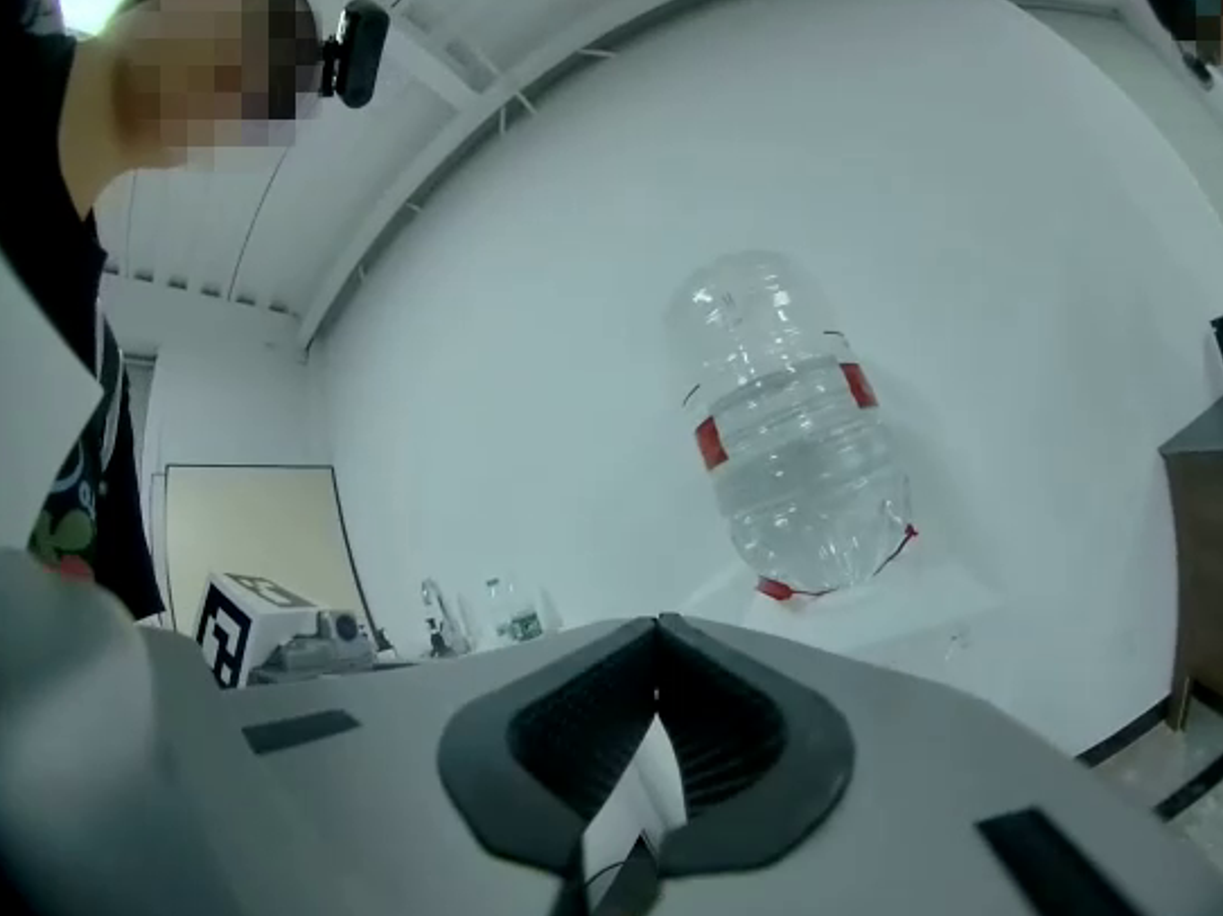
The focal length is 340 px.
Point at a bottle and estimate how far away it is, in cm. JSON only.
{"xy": [795, 441], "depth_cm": 34.6}
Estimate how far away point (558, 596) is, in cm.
81.0
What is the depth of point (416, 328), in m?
1.168
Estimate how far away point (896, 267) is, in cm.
57.2
